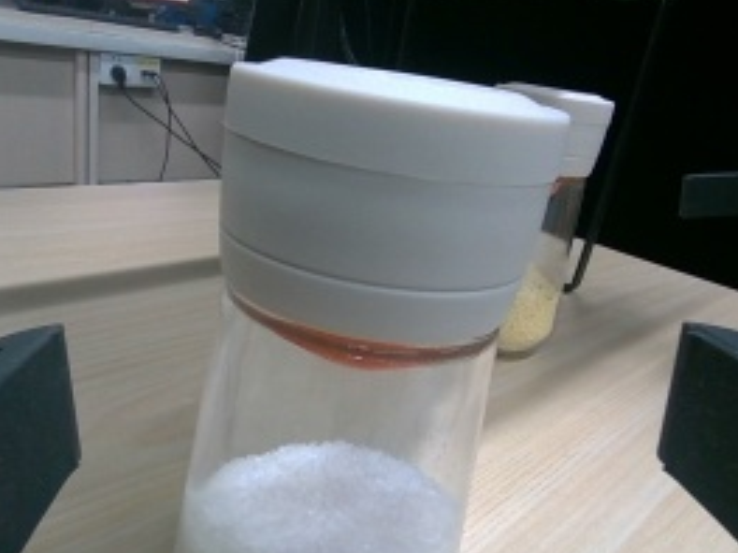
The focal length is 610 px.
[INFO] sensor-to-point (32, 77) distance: 142.1 centimetres.
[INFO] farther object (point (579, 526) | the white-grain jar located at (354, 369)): Point (579, 526).
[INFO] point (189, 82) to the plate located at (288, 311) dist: Not in view.
